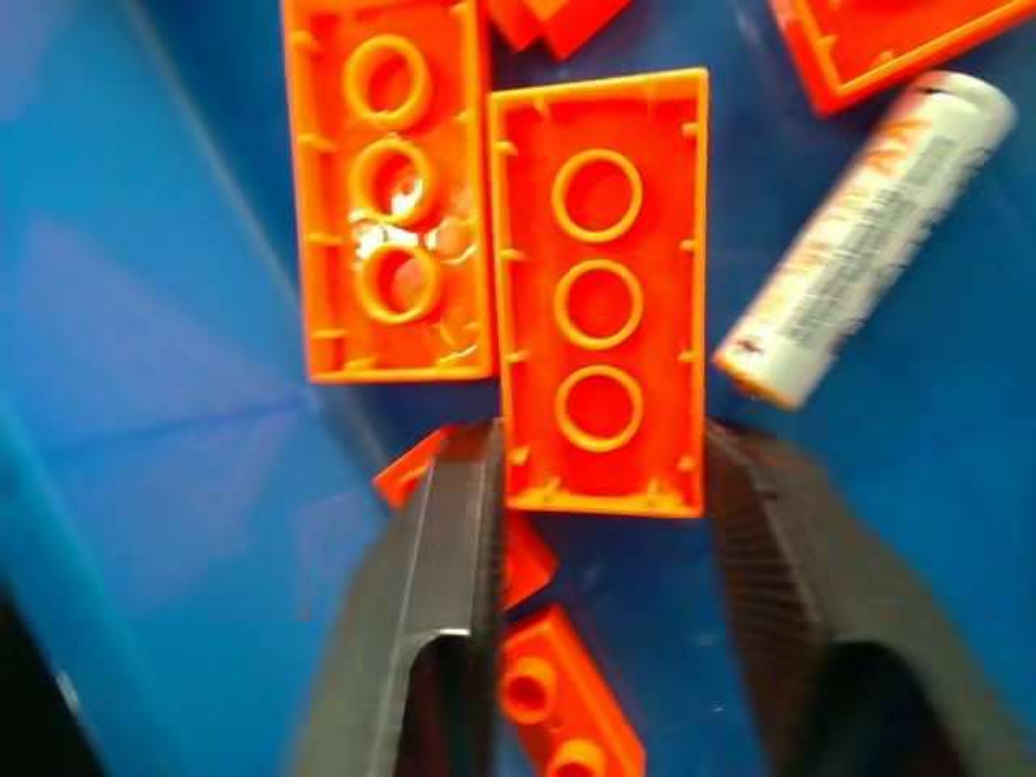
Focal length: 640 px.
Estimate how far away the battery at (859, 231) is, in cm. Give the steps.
Real size ≈ 1.4 cm
Edge pixels: (823, 204), (905, 265)
Apparent size = √((905 - 823)² + (265 - 204)²) = 102 px
Distance = focal length × real size / apparent size = 640 × 1.4 / 102 = 8.8 cm
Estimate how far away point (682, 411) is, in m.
0.092
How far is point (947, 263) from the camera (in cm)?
9.4
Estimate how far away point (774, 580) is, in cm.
6.6
